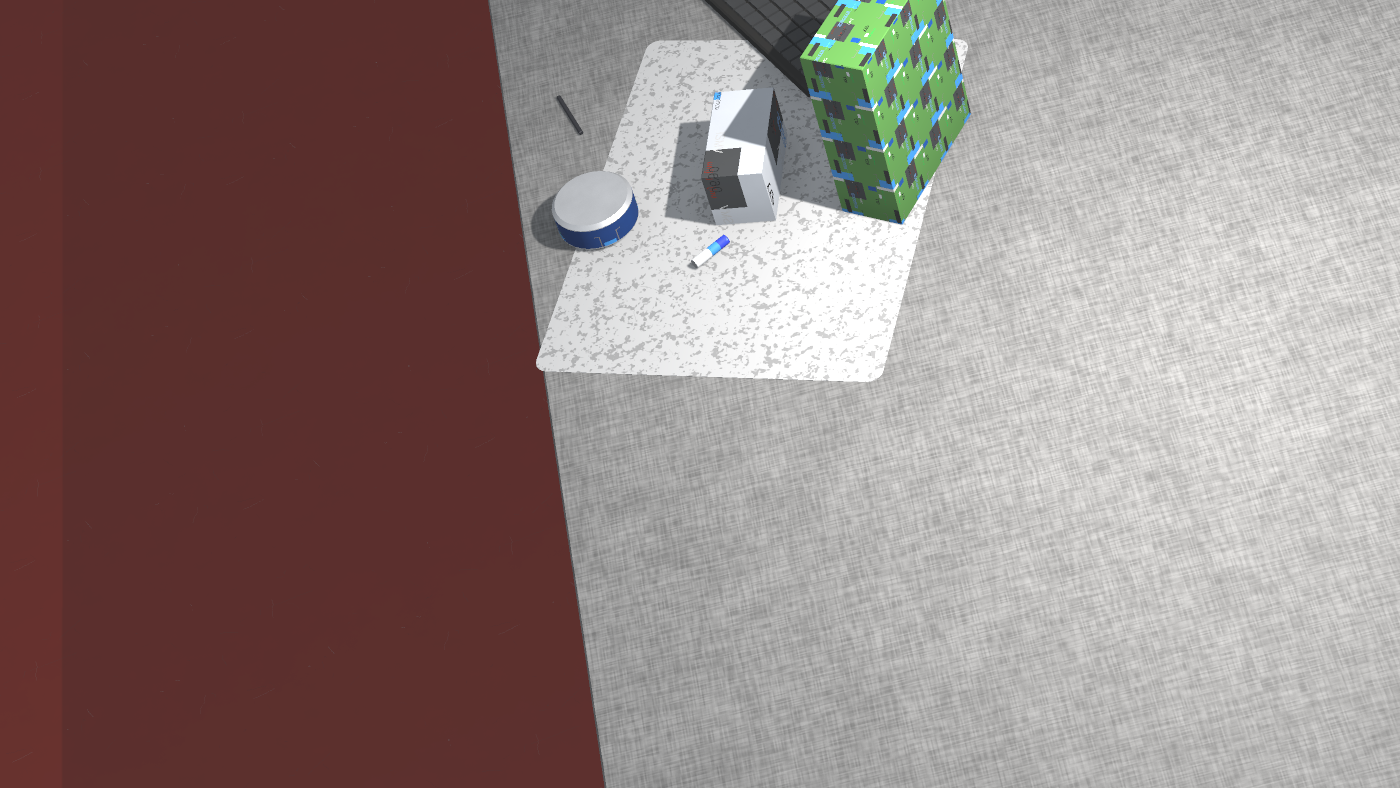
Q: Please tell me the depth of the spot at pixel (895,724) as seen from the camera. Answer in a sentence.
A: The spot at pixel (895,724) appears at a camera distance of 2.67 m.
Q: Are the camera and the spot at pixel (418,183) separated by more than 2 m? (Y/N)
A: Y
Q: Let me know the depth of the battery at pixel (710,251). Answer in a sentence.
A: In this image, the depth of the battery at pixel (710,251) is roughly 3.09 m.
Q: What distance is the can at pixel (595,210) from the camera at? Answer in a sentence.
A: The can at pixel (595,210) has a depth from the camera of 3.13 m.
